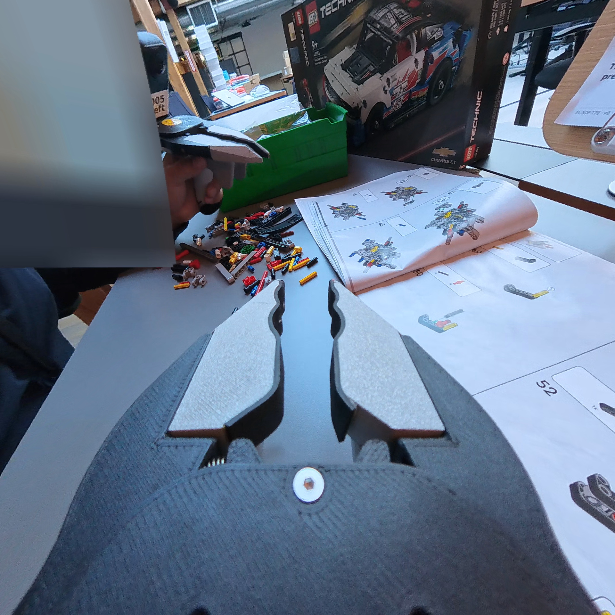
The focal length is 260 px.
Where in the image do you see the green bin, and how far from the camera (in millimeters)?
(299, 159), 473 millimeters

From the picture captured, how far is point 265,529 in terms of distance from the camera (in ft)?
0.145

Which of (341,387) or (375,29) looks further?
(375,29)

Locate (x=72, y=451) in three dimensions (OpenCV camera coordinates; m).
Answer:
(-0.191, 0.117, 0.209)

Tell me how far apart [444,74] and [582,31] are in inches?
98.17

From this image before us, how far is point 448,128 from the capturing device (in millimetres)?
379

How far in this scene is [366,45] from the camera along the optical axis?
43.5 cm

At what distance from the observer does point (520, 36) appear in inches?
127.40

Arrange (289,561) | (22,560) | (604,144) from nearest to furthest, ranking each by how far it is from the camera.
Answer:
(289,561) < (22,560) < (604,144)

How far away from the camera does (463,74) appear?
0.331 metres

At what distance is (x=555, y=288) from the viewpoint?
19.9 cm

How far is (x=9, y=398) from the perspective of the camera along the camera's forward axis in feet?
0.823

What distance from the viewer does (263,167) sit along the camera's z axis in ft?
1.561

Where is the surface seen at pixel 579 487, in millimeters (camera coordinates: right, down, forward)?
(126, 84, 120)

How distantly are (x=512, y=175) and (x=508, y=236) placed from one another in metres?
0.166

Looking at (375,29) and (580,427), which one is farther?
(375,29)

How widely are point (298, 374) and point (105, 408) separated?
0.181 meters

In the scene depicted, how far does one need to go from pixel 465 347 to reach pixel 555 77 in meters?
2.370
